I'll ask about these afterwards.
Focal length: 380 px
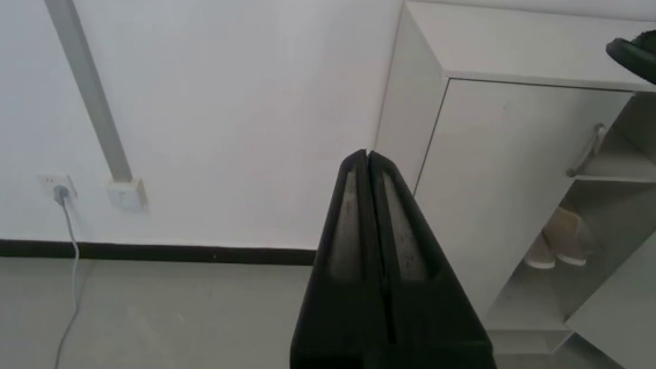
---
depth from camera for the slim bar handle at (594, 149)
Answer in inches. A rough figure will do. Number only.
21

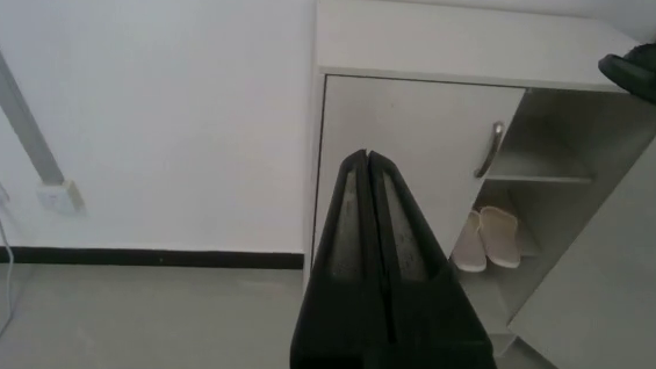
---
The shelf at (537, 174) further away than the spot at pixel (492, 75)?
yes

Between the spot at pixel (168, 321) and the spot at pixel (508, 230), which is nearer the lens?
spot at pixel (508, 230)

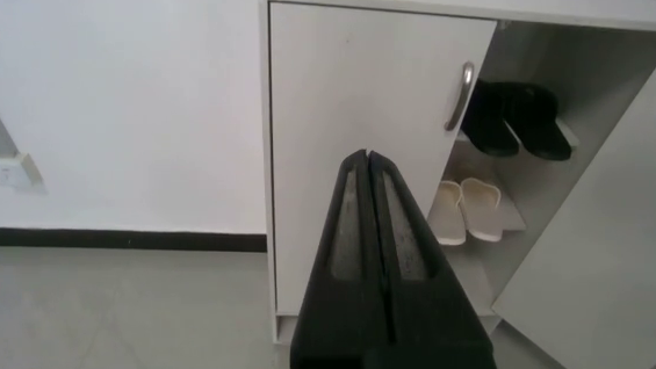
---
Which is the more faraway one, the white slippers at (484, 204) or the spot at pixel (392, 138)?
white slippers at (484, 204)

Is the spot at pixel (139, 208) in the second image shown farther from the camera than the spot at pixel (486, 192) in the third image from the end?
yes

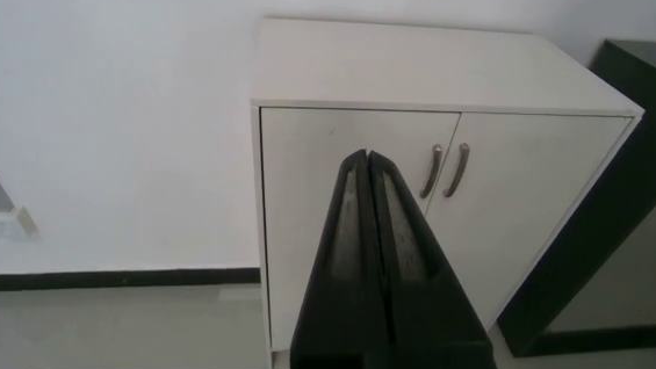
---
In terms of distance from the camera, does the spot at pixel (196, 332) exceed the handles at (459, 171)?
yes

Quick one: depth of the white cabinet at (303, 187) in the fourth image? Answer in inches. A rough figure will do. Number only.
21

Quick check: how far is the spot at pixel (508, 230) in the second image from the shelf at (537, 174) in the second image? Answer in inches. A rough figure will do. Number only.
8

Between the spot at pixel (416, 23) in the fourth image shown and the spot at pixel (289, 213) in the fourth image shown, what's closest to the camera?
spot at pixel (289, 213) in the fourth image shown

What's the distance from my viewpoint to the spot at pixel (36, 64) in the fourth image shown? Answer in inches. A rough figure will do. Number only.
27

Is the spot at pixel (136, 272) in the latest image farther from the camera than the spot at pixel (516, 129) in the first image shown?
yes

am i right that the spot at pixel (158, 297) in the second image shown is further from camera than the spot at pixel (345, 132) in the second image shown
yes

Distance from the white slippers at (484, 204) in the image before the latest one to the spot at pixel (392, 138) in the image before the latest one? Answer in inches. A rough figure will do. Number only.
16

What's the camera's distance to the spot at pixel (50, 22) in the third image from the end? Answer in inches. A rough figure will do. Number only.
27

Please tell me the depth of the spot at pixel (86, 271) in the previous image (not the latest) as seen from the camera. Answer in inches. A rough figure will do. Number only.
40

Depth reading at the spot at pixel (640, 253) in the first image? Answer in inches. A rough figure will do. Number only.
30

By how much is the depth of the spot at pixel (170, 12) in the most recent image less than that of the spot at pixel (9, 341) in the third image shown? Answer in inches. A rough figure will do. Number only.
10

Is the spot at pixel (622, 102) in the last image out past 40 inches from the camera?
no

